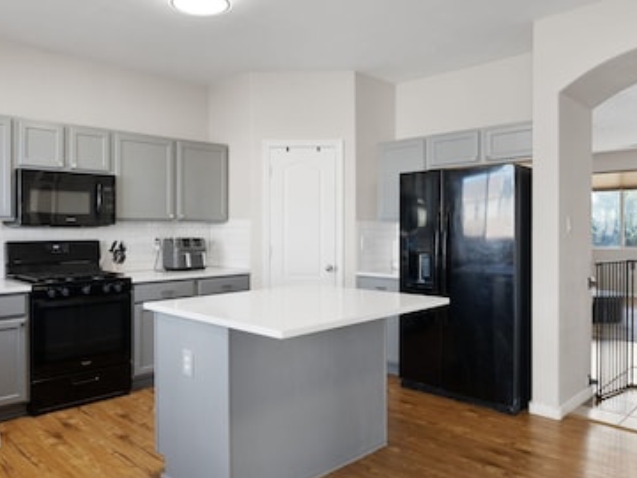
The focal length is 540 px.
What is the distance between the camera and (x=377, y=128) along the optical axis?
5178 mm

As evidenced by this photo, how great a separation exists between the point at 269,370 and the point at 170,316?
56 centimetres

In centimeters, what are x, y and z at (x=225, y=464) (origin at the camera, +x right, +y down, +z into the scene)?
(-41, 98, 232)

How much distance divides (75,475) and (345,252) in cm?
289

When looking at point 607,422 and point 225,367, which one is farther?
point 607,422

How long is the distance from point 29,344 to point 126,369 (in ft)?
2.52

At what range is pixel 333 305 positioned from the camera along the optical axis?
104 inches

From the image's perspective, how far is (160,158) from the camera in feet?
15.1

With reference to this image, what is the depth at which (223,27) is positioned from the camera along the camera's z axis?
3782mm

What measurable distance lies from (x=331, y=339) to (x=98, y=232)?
8.51 ft

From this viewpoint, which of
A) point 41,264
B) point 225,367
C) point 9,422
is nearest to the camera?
point 225,367

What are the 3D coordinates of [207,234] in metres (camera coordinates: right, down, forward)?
(-1.12, -0.04, 5.26)

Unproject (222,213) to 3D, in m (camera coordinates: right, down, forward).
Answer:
(-0.94, -0.24, 5.06)

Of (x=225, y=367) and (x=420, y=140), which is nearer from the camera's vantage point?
(x=225, y=367)

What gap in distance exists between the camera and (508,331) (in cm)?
382

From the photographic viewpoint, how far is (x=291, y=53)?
439 cm

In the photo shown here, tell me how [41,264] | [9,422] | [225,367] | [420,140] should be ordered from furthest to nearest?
[420,140] → [41,264] → [9,422] → [225,367]

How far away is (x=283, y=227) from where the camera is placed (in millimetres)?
4930

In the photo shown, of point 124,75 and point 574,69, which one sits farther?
point 124,75

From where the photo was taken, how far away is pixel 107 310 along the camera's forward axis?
381cm

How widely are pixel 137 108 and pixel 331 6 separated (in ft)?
7.04

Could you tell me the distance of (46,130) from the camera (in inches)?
152

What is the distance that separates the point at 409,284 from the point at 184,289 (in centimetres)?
182
